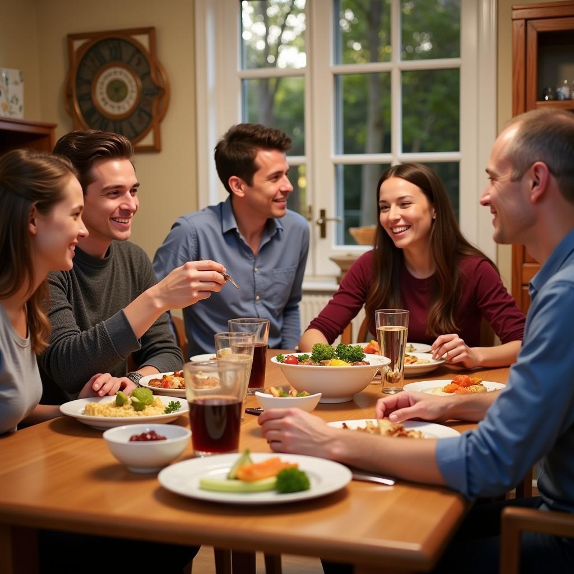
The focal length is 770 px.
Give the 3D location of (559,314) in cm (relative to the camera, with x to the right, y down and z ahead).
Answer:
(42, 4, 117)

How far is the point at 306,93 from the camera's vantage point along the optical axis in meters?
4.21

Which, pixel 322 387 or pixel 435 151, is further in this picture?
pixel 435 151

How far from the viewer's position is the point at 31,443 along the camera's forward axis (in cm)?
144

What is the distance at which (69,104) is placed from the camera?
4.51m

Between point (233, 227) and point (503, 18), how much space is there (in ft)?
5.90

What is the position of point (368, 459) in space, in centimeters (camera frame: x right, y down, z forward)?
(13, 27, 120)

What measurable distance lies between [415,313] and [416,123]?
1830 mm

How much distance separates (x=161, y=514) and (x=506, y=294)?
5.57ft

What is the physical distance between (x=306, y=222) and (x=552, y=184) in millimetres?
1919

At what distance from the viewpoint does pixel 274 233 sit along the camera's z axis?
309 cm

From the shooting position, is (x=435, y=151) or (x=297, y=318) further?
(x=435, y=151)

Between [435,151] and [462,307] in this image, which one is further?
[435,151]

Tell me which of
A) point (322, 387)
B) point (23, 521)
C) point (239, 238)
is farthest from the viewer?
point (239, 238)

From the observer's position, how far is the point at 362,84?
4148 mm

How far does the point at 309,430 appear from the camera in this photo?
1.25 metres

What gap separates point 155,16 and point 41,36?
2.51 feet

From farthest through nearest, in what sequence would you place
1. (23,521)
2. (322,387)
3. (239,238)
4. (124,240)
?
1. (239,238)
2. (124,240)
3. (322,387)
4. (23,521)

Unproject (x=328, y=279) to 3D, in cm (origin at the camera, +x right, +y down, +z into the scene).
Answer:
(23, -4, 427)

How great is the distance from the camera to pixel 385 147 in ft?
13.6

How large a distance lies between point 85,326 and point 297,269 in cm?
122

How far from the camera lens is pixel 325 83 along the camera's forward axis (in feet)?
13.7

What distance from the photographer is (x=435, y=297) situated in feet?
8.30
